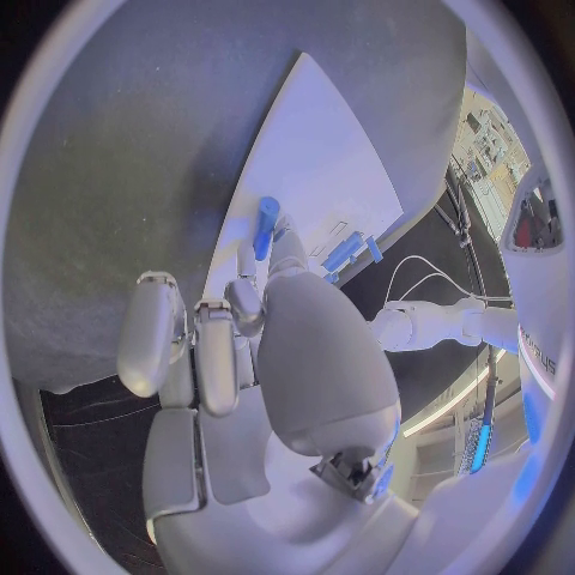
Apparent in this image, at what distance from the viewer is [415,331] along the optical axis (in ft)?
1.087

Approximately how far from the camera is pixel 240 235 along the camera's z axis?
123 mm

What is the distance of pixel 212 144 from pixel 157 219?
48mm

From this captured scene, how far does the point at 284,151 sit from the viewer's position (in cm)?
8.0

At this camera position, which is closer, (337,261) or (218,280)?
(218,280)

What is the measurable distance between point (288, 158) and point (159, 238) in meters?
0.092

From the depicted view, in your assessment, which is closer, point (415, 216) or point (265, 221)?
point (265, 221)

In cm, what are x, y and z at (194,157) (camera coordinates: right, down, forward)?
(-4.3, -5.1, 6.3)

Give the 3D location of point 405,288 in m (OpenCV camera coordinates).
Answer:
(0.593, 0.004, 0.636)

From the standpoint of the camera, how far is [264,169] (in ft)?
0.277

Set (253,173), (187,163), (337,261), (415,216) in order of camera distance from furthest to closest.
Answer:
(415,216), (337,261), (253,173), (187,163)

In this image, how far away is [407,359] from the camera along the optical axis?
0.757 metres

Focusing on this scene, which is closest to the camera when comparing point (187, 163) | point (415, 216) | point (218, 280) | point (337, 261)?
point (187, 163)

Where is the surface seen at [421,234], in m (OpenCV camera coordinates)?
(0.637, -0.194, 0.557)

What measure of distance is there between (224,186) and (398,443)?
8.867ft

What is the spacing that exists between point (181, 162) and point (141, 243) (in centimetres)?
5.3

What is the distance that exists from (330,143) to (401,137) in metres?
0.093

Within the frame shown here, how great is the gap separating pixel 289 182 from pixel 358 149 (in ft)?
0.203

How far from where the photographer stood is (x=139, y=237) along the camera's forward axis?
0.248 ft

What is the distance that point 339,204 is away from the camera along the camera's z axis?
0.500ft

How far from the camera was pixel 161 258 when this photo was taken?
0.099 m

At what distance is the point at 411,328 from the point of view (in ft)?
1.098

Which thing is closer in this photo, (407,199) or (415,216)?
(407,199)
